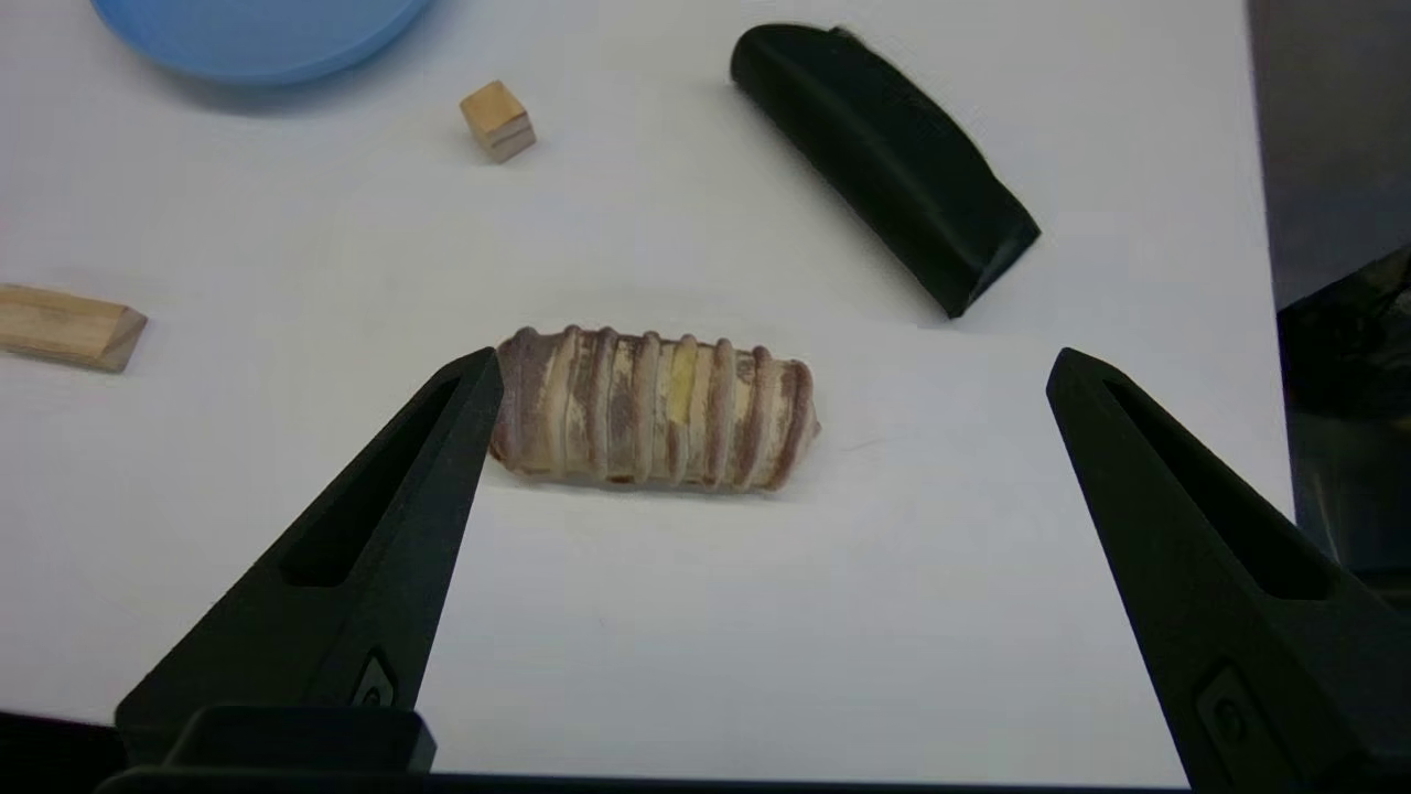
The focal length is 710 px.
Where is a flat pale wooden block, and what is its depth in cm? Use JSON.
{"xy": [69, 326], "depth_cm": 33.8}
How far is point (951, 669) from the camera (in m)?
0.32
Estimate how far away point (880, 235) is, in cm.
37.2
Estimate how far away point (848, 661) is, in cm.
31.6
